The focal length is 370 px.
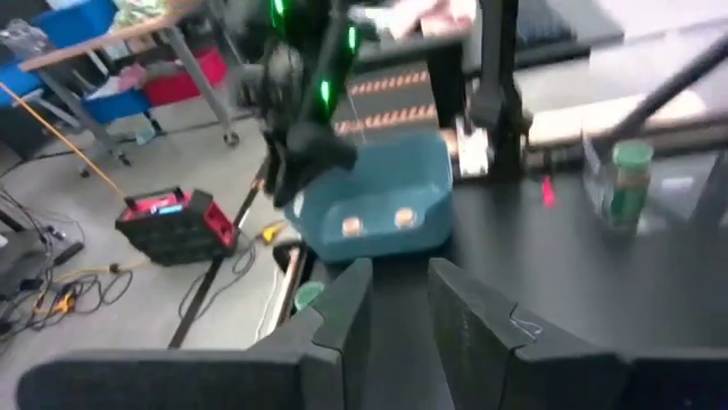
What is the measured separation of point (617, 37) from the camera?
818mm

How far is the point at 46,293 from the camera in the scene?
2.397 metres

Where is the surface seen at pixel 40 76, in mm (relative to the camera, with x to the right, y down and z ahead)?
(-2497, -1004, 2788)

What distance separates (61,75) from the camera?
2953 millimetres

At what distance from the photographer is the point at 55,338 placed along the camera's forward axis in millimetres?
2074

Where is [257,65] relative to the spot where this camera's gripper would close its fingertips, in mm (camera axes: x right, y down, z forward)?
(-111, -151, 229)

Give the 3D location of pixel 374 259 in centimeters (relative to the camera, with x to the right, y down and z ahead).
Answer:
(1.3, 8.6, 63.0)

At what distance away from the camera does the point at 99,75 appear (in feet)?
10.983

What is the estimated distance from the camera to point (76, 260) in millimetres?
2570

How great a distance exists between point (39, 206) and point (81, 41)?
1691 mm

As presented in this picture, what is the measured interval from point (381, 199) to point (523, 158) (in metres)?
0.274

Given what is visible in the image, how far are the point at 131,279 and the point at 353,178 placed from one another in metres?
2.137

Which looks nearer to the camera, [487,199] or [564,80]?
[487,199]

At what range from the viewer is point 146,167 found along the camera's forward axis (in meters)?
3.278

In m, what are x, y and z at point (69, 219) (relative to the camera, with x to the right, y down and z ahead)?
(-2.457, 0.089, 3.013)

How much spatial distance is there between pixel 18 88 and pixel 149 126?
1009 mm

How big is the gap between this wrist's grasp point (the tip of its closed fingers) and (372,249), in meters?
0.501

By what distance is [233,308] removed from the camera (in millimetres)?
1838

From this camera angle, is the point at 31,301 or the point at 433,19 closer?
the point at 433,19

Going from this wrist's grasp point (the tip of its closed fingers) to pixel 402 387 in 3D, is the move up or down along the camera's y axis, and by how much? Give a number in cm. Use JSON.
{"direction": "down", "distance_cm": 20.9}

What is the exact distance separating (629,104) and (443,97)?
41.1 centimetres

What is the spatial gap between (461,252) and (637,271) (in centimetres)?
23.4

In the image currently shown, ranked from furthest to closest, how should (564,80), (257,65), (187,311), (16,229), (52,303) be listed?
(16,229)
(52,303)
(187,311)
(564,80)
(257,65)

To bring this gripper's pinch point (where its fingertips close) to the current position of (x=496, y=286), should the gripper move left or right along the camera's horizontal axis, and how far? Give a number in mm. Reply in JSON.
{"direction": "right", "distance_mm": 176}

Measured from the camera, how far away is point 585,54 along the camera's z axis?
85.3 cm

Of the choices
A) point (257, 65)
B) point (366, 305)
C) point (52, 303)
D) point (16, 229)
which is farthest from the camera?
point (16, 229)

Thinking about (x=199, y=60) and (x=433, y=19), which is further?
(x=199, y=60)
